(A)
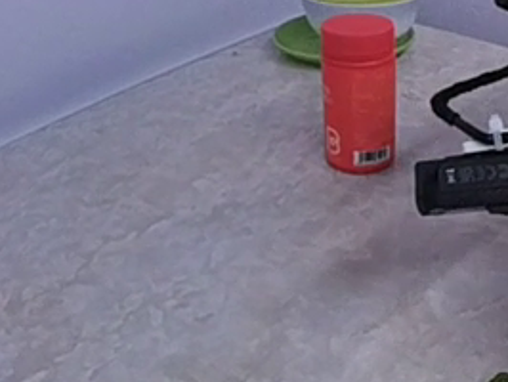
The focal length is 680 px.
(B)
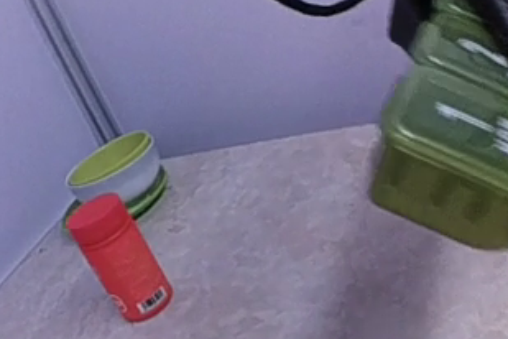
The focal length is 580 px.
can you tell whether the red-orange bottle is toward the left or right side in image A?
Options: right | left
right
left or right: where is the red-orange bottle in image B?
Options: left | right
left
